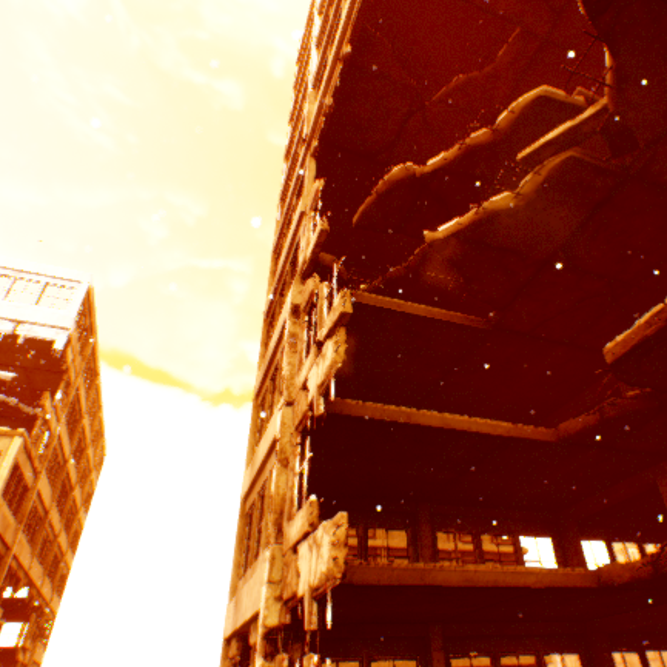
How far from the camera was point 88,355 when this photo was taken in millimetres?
30973

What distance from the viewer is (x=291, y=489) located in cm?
843

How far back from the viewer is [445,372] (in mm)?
14358

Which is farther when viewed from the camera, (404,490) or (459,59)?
(459,59)

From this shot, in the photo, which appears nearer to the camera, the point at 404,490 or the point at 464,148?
the point at 464,148

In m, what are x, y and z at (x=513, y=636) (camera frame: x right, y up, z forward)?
(4.90, -8.15, 13.18)

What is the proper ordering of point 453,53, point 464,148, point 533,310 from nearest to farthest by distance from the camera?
1. point 464,148
2. point 533,310
3. point 453,53

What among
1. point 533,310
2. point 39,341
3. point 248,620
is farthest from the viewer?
point 39,341

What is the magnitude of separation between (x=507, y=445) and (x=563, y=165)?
6.34 meters

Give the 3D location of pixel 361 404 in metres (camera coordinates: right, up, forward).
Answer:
(0.62, -1.44, 10.21)

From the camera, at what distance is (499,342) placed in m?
13.1

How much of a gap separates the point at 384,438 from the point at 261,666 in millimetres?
4863

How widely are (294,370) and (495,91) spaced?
32.8 ft

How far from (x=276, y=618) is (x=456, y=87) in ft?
43.6

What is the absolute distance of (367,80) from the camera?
1343 cm

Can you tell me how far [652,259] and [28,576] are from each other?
1325 inches

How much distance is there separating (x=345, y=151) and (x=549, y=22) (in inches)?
259

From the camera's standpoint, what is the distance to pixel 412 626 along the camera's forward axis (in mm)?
12543

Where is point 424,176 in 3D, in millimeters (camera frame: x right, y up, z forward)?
(2252, 3843, 11692)

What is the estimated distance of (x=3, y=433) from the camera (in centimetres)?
2264

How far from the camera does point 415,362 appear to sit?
14.0m

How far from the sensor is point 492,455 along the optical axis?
1172cm

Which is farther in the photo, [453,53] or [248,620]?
[453,53]
